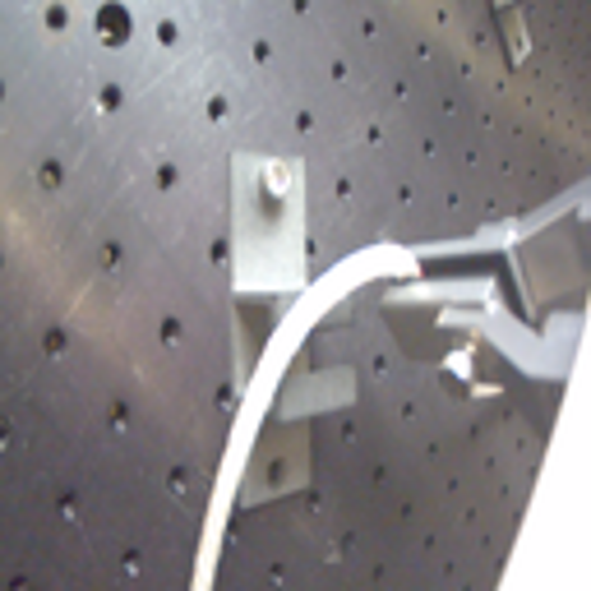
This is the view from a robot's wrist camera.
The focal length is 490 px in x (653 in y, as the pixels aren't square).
| the spot at (205, 468) distance to camera | 0.144 m |
| the spot at (473, 159) distance to camera | 0.230 m |
| the spot at (43, 436) distance to camera | 0.115 m |
| the spot at (288, 200) distance to camera | 0.158 m |
